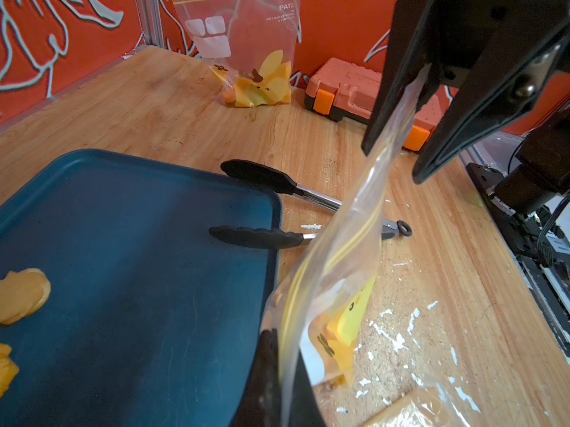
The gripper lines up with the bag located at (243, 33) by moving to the left.
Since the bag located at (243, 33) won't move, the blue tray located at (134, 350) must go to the right in the image to meet it.
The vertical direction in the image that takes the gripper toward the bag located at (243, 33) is up.
